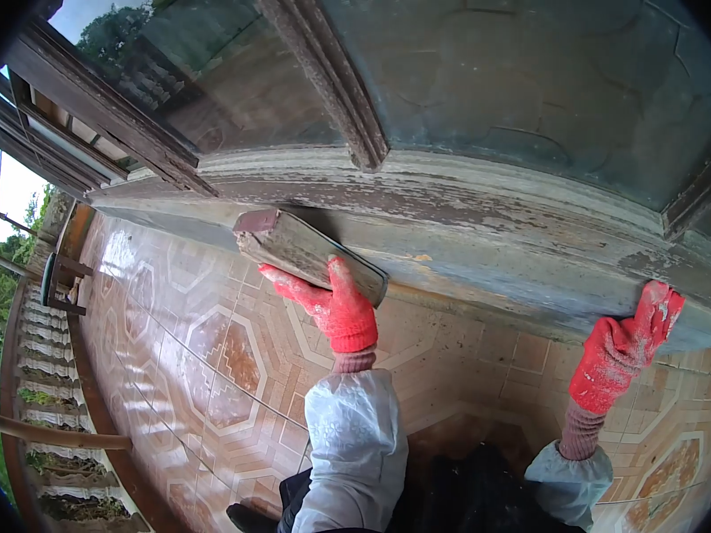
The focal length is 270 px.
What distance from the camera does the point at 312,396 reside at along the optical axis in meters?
0.319

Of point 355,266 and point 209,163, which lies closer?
point 209,163

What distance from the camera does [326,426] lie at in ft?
1.016

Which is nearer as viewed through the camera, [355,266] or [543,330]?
[355,266]

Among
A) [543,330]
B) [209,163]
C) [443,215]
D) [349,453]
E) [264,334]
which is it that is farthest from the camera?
[264,334]

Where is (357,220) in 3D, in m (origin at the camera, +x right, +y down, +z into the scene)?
(0.003, -0.048, 0.286)

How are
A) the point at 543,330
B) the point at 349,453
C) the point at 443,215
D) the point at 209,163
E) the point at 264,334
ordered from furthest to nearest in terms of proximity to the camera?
the point at 264,334
the point at 543,330
the point at 349,453
the point at 209,163
the point at 443,215

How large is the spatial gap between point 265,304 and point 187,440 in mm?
519

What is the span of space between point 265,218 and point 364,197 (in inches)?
3.87

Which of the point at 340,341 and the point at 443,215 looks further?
the point at 340,341

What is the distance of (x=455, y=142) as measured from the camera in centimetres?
13.7

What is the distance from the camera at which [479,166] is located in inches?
5.44

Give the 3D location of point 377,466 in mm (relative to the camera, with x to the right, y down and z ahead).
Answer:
(27, 259, 284)

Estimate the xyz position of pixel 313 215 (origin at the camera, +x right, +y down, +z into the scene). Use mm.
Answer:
(-49, -59, 309)

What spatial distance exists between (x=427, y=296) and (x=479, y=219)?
304 mm

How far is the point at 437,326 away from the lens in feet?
1.450

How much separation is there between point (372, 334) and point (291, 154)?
23.3 cm

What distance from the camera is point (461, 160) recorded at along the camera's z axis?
0.143 metres

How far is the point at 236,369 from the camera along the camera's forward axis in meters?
0.568

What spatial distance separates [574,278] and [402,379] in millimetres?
329

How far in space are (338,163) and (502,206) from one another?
11.2cm

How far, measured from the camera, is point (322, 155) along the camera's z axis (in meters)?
0.183

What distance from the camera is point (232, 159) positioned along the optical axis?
0.225 m
